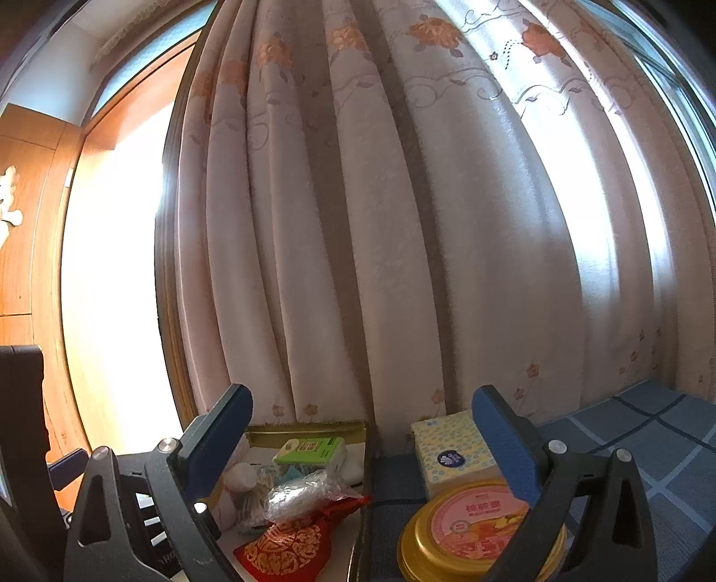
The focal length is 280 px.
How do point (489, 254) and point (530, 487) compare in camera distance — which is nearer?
point (530, 487)

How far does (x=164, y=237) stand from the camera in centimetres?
40.4

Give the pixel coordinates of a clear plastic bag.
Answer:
(304,490)

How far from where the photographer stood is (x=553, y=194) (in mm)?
275

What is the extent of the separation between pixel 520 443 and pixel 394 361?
0.251 meters

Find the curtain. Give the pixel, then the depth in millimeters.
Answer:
(381, 224), 300 millimeters

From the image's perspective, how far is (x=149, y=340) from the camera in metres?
0.447

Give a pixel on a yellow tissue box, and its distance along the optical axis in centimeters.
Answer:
(452, 448), 23.1 centimeters

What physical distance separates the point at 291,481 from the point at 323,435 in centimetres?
15.8

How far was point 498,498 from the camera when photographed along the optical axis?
0.470 ft

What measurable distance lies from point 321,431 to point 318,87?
1.763ft

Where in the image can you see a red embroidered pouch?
(287, 549)

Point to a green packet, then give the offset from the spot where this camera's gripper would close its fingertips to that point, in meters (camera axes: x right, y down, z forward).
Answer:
(311,450), offset (-0.052, 0.112, 0.126)

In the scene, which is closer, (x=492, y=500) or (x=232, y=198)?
(x=492, y=500)

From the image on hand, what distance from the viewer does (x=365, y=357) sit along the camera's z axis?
33.1 cm

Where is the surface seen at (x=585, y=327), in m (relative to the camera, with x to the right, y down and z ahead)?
(0.308, 0.027, 0.286)

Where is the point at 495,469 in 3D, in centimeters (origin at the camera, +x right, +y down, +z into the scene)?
(11.5, 13.9, 18.6)

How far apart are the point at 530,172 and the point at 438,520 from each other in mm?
380

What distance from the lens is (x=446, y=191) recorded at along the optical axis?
0.304 meters

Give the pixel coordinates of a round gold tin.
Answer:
(479, 533)

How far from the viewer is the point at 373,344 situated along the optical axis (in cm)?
31.8

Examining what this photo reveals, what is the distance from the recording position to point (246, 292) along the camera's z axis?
0.328m

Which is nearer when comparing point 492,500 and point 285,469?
point 492,500
